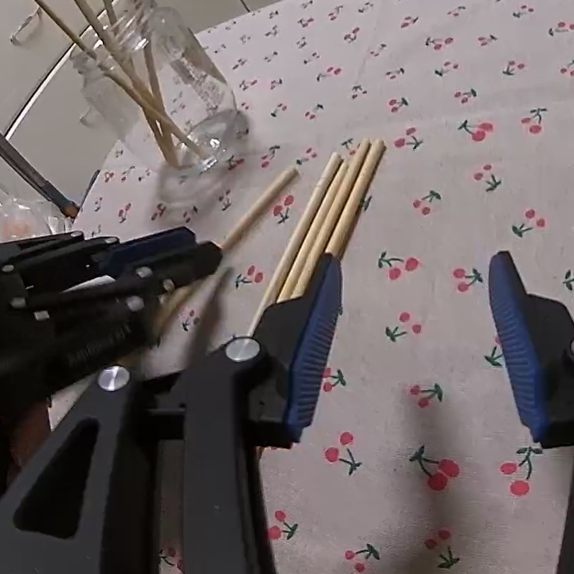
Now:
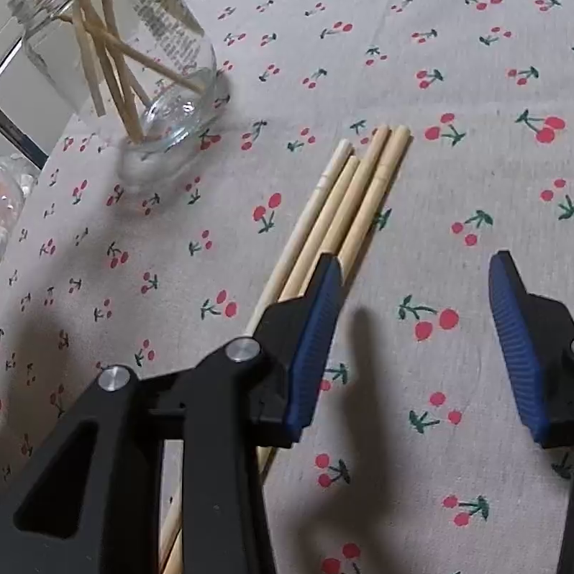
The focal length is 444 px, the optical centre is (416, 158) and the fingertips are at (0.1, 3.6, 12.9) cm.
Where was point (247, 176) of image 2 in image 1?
[266, 186]
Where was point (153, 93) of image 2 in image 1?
[185, 130]
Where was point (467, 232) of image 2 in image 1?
[435, 225]
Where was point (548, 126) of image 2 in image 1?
[483, 132]
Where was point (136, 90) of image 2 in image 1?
[171, 128]
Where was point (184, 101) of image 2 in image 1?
[211, 136]
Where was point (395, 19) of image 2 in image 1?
[373, 62]
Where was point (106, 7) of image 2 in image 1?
[149, 63]
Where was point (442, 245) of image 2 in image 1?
[417, 238]
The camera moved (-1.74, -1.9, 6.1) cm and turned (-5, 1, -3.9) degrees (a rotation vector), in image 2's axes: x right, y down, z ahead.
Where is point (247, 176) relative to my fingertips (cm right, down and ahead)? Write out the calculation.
Match in image 1: (266, 186)
Lens distortion: small
Without the rotation = (266, 186) rotated by (5, -1, 3.9) degrees = (257, 137)
Disparity in y = 137 - 176 = -39 px
Pixels from centre = 137 - 158 = -21 px
Depth = (focal length · move down - pixels from centre · move ahead) / disparity = (444 · (-1.9) - (-21) · 6.1) / (-39) = (-843.6 - (-128.1)) / (-39) = -715.5 / (-39) = 18.3 cm
Right of the camera ≈ -7.4 cm
Down from the camera ≈ 0.8 cm
From the fingertips = (right, down, depth) - fingertips = (-7.4, 0.8, 18.3) - (0.1, 3.6, 12.9) = (-7.5, -2.8, 5.4) cm
If I closed now, would that point be between the fingertips? no
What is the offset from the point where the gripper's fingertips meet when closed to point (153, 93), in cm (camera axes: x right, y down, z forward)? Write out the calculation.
Match in image 1: (185, 130)
Lens distortion: too large to triangulate
Depth by eye ≈ 19.3 cm
Right of the camera ≈ -13.2 cm
Down from the camera ≈ -3.3 cm
From the fingertips = (right, down, depth) - fingertips = (-13.2, -3.3, 19.3) - (0.1, 3.6, 12.9) = (-13.3, -6.9, 6.4) cm
If I closed now, would that point be between the fingertips? no
